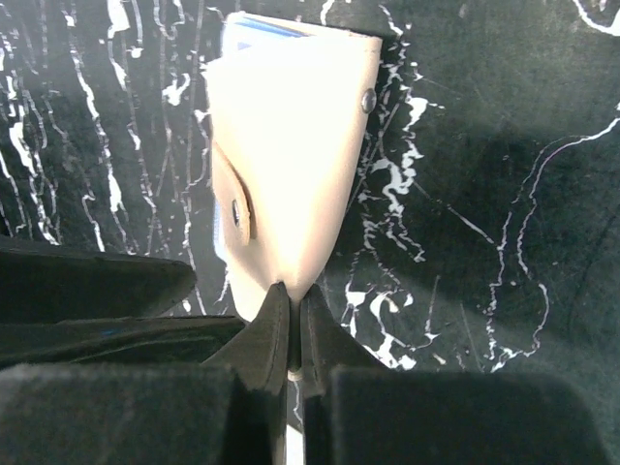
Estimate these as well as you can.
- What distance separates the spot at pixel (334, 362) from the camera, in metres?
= 0.079
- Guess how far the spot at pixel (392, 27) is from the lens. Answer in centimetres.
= 12.7
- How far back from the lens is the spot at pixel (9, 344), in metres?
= 0.086
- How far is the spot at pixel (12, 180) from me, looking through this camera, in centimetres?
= 36.3
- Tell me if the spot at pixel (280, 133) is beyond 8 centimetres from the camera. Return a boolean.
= true
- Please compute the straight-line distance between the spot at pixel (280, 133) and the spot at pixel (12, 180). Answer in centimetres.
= 34.7
